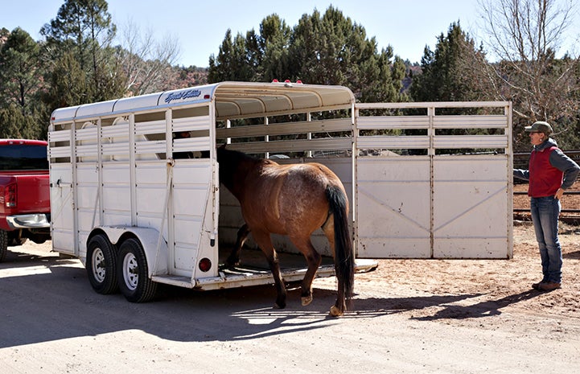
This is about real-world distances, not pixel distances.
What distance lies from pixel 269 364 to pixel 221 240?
5634mm

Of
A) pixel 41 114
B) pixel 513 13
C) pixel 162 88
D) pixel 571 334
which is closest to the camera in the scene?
pixel 571 334

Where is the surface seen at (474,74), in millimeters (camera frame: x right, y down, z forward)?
(6823, -4172, 23938)

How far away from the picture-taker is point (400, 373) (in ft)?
17.7

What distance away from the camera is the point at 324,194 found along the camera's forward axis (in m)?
7.65

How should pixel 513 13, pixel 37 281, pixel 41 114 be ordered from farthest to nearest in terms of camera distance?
pixel 41 114, pixel 513 13, pixel 37 281

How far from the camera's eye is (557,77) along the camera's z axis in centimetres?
2309

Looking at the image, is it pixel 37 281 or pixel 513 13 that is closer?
pixel 37 281

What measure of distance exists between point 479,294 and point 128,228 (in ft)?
15.7

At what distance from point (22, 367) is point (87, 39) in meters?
37.4

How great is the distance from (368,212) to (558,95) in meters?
16.0

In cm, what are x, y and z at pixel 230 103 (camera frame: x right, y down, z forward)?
(-99, -139, 1071)

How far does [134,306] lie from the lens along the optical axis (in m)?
8.40

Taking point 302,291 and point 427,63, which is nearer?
point 302,291

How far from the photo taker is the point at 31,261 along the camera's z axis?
12844 mm

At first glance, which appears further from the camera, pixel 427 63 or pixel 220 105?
pixel 427 63

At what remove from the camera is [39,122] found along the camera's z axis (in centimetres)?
2986

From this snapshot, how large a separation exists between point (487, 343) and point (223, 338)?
2657 mm

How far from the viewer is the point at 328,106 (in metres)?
9.74

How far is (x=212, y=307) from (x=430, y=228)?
3086 mm

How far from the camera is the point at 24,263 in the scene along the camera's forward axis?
12.6 meters

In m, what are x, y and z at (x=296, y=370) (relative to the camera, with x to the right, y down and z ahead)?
(0.06, 1.58, 5.55)

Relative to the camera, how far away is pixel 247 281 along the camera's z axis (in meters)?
8.02
